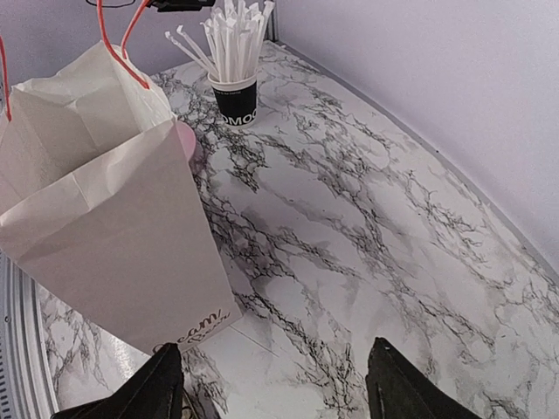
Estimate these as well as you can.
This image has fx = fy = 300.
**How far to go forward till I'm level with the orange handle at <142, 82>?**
0.123 m

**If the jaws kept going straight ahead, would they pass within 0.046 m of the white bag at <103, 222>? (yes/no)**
no

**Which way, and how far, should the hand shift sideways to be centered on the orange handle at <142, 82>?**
left by 0.082 m

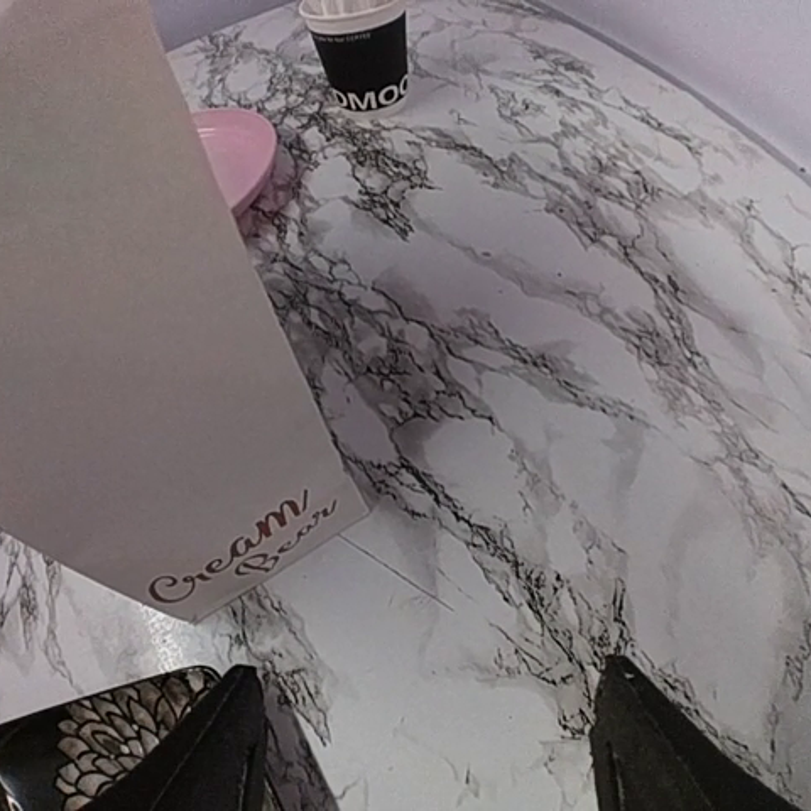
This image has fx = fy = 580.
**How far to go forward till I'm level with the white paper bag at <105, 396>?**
0.064 m

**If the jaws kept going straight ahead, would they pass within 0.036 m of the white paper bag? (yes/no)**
no

